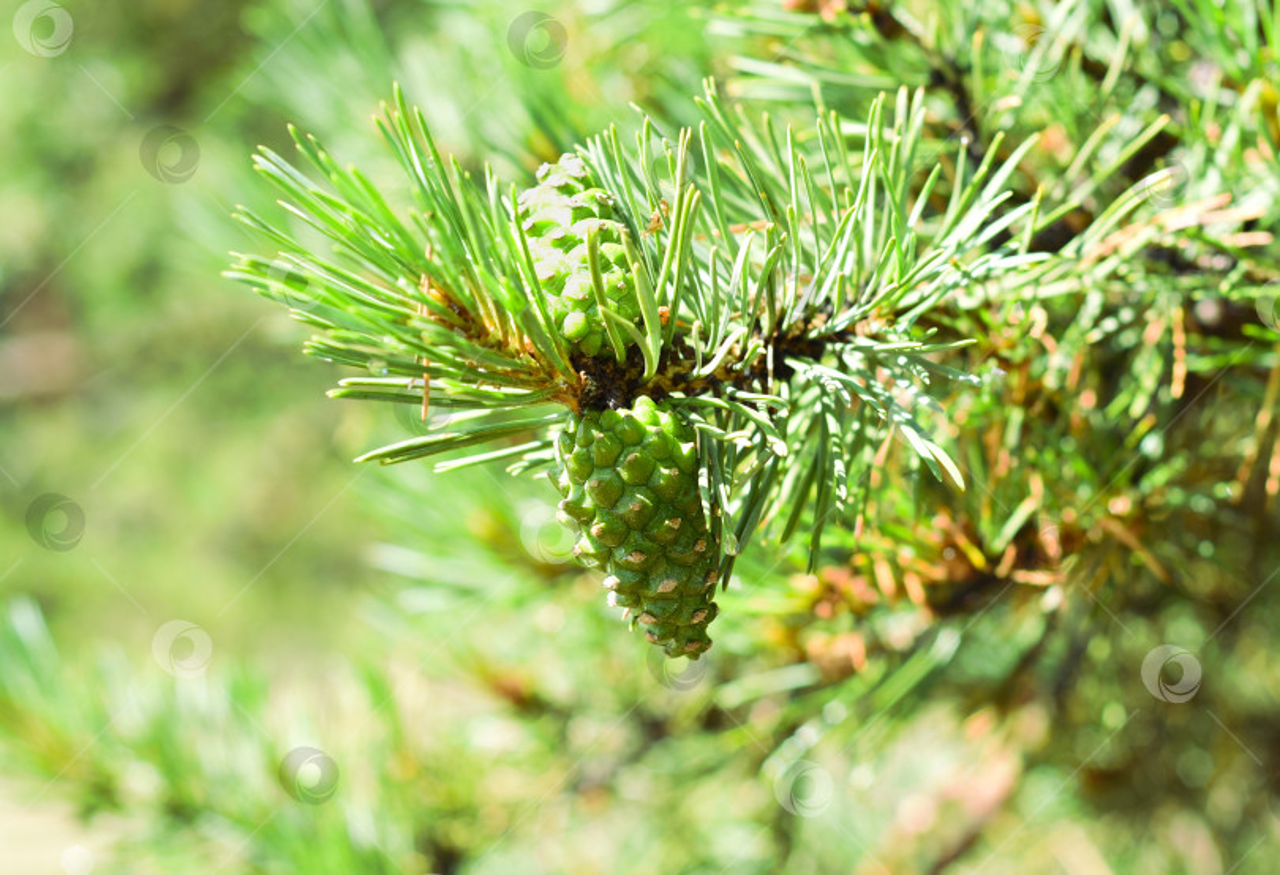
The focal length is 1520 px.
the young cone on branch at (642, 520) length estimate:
4.3 centimetres.
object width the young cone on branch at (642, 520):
2.2 centimetres.
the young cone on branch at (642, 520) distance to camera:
25.2 centimetres.
